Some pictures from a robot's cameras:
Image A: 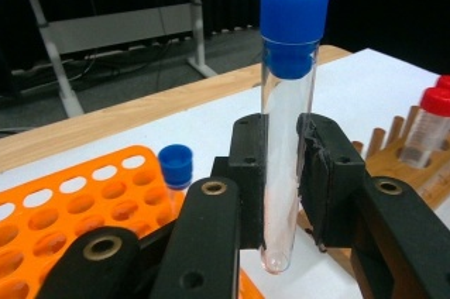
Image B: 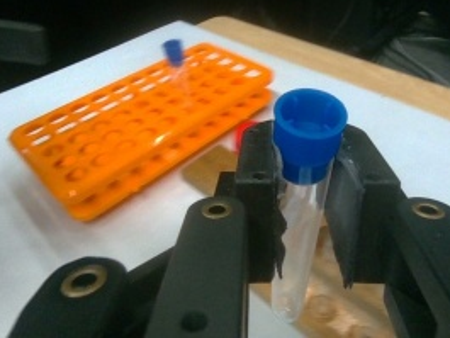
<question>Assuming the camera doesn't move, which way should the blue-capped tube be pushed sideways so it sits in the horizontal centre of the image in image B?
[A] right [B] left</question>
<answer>B</answer>
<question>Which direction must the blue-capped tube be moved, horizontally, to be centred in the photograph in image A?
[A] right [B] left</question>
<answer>B</answer>
